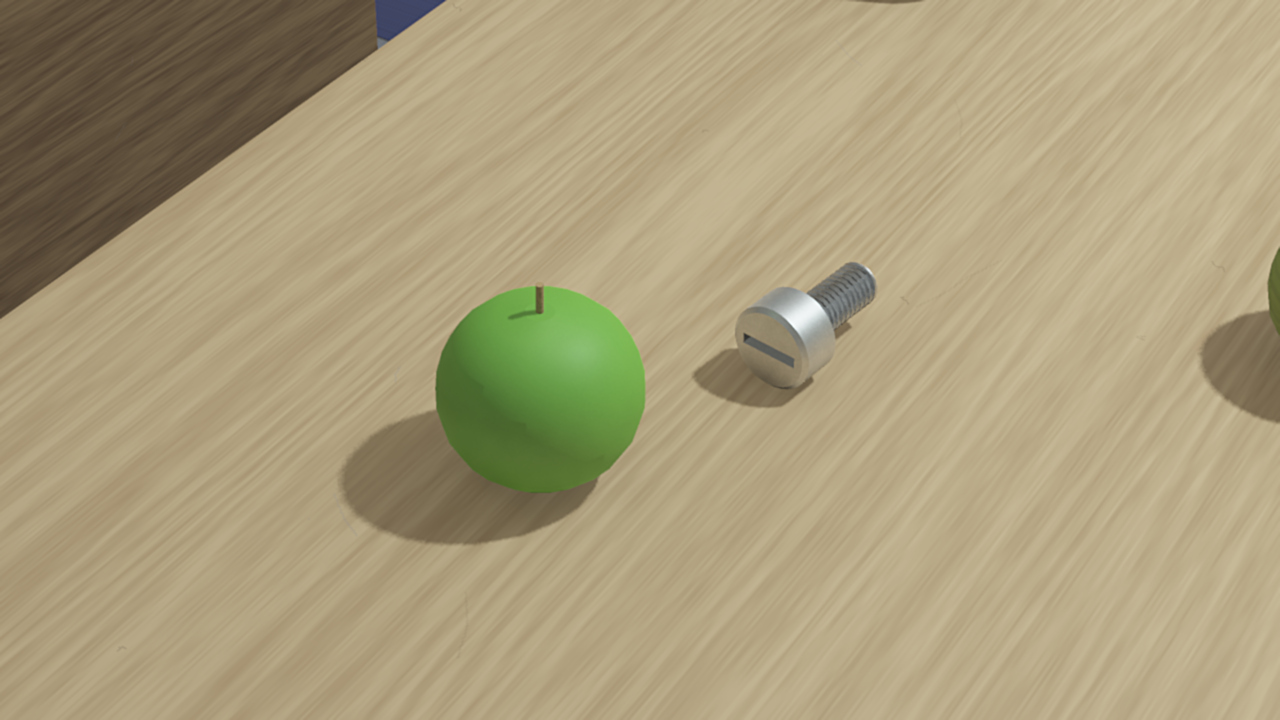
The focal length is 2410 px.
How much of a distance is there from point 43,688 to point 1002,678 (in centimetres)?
27.2

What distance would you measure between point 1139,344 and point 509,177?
237 mm

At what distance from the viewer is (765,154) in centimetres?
90.1

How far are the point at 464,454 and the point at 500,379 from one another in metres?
0.031

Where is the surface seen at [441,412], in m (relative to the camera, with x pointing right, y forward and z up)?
(-0.060, 0.729, -0.016)

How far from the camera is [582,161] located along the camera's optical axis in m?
0.895

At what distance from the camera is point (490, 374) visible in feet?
2.336

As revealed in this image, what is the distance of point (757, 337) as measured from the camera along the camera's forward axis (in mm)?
782

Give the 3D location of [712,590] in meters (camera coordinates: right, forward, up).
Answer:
(0.022, 0.715, -0.068)

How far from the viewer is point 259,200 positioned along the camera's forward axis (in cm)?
87.1

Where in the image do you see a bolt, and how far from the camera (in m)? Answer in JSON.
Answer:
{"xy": [801, 325], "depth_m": 0.772}

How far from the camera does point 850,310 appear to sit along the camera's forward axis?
799 mm

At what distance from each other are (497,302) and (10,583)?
167 mm

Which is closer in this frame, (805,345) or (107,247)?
(805,345)

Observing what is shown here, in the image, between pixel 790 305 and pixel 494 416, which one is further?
pixel 790 305

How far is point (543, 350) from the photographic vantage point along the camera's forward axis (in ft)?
2.335

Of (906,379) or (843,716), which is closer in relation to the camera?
(843,716)

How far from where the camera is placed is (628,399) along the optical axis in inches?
28.48
